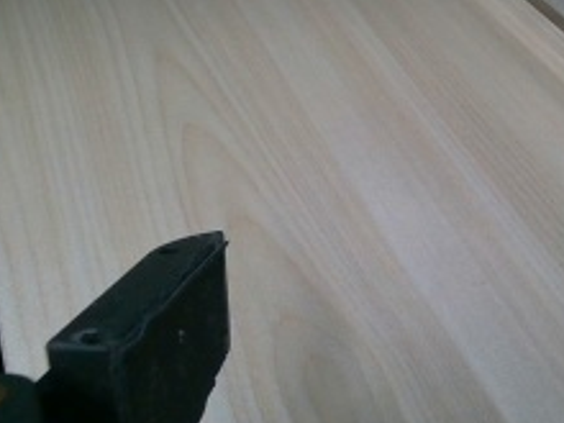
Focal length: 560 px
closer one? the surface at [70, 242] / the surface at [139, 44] The surface at [70, 242]
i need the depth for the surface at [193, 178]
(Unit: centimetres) Approximately 18.6 centimetres
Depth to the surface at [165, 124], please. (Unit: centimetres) Approximately 20.2 centimetres
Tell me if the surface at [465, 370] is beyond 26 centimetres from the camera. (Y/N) N
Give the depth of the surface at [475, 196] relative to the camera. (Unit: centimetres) Approximately 16.6 centimetres
